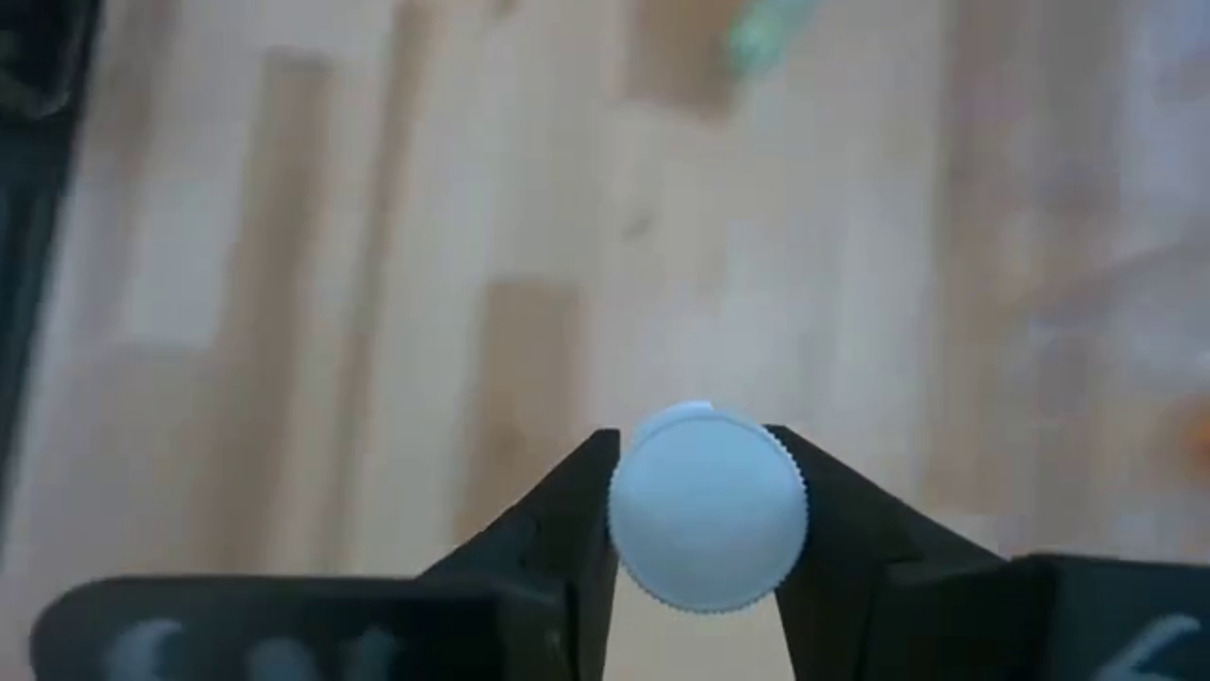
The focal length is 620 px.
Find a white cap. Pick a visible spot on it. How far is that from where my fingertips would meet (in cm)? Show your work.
Where the fingertips would meet: pixel (668, 448), depth ≈ 10.9 cm
White cap: pixel (708, 488), depth ≈ 8.1 cm
Forward = object depth - fingertip depth = 8.1 - 10.9 = -2.8 cm
Right of the fingertips ≈ 0.3 cm
Down from the fingertips ≈ 0.1 cm
Distance = √(forward² + right² + down²) = √((-2.8)² + 0.3² + 0.1²) = 2.8 cm
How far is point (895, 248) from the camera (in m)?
0.249
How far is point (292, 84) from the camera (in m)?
0.218
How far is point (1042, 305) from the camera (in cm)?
25.7
